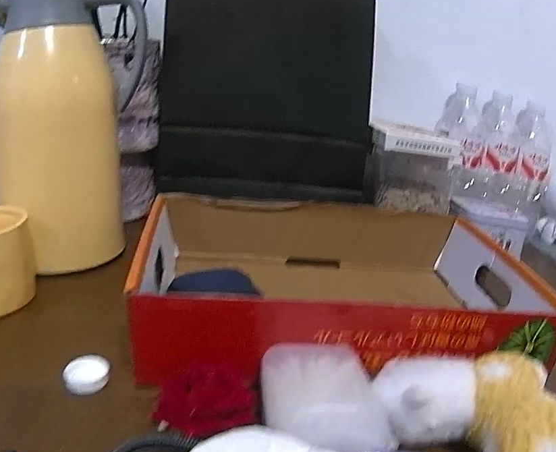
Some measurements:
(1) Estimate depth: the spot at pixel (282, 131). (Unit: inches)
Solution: about 24.0in
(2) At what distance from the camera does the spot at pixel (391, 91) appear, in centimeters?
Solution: about 70.7cm
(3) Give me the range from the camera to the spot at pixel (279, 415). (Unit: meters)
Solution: about 0.244m
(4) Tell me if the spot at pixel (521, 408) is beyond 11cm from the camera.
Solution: yes
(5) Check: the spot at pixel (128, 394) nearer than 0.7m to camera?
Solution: yes
